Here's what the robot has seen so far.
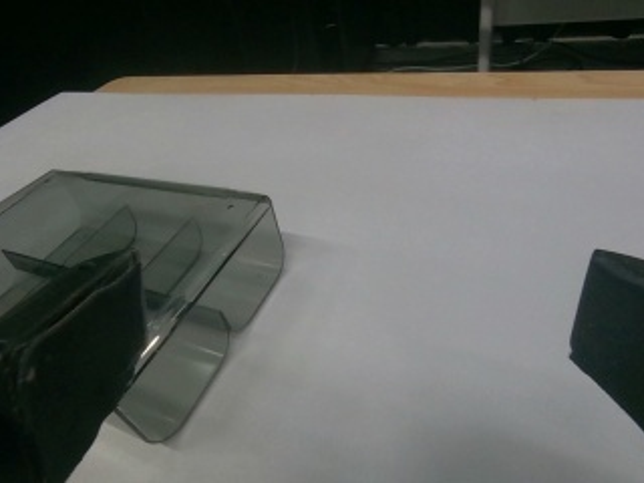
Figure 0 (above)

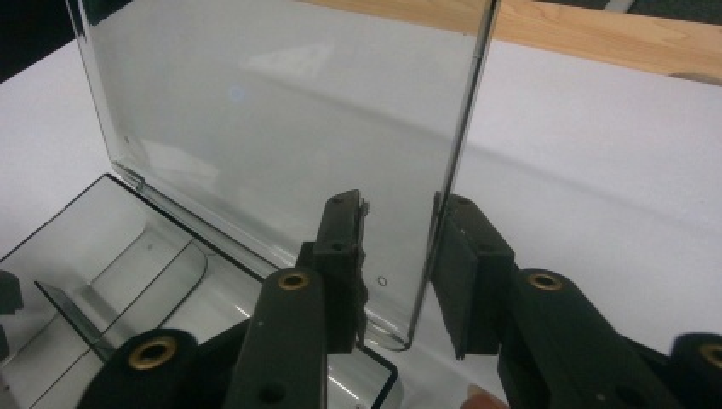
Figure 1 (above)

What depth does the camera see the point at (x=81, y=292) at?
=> 20.5 centimetres.
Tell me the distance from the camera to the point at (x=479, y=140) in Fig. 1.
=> 21.9 centimetres.
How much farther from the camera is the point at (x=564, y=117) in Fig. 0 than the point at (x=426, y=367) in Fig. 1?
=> 17.0 centimetres.
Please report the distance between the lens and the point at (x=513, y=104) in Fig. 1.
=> 23.0 centimetres.
